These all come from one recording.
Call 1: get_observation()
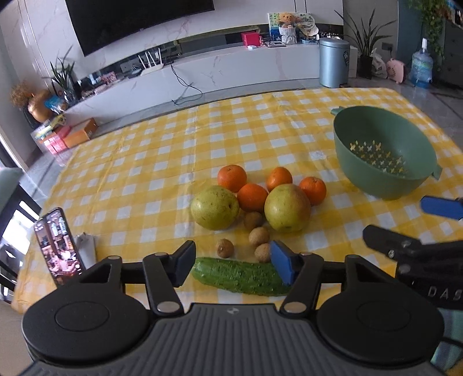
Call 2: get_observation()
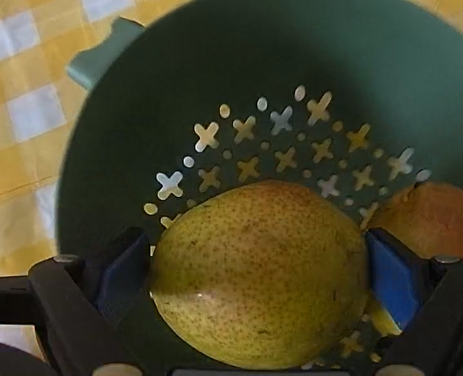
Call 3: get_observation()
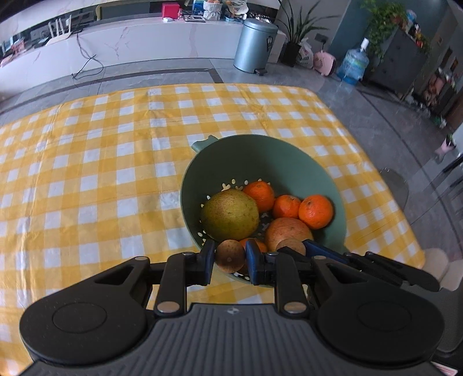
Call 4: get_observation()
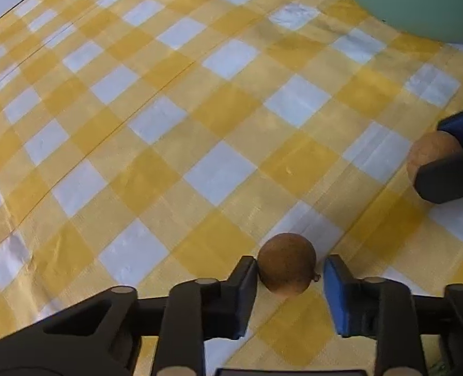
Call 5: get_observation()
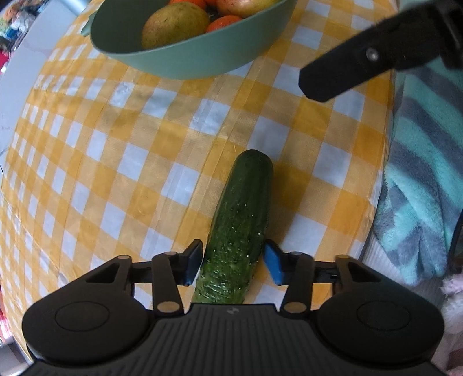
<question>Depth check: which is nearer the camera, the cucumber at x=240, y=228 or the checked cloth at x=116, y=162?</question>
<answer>The cucumber</answer>
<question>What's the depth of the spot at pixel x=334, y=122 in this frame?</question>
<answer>16.3 cm</answer>
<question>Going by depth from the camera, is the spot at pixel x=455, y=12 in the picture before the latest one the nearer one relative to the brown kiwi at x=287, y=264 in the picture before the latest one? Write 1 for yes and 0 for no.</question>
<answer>0</answer>
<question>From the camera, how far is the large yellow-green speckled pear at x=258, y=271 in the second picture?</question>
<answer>12.7 cm</answer>
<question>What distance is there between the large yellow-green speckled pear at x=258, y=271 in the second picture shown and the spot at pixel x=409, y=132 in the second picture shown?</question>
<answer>15.3 cm</answer>
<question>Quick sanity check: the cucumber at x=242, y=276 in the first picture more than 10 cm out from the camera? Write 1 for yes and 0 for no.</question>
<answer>1</answer>
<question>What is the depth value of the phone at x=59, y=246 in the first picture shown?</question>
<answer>24.5 cm</answer>
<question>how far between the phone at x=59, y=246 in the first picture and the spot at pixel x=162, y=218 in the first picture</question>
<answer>18.4 cm</answer>
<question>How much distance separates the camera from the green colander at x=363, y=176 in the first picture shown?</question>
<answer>26.8 cm</answer>
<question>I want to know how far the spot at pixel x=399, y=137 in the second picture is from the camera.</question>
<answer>24.7 cm</answer>
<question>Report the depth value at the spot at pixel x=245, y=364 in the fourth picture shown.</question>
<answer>15.4 cm</answer>
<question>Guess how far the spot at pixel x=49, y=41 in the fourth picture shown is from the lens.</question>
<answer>30.8 cm</answer>
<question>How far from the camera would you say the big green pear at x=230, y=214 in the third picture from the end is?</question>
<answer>23.5 cm</answer>
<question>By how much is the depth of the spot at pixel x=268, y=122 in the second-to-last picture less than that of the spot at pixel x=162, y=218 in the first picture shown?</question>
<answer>13.4 cm</answer>
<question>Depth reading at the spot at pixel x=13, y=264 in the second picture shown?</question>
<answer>23.1 cm</answer>
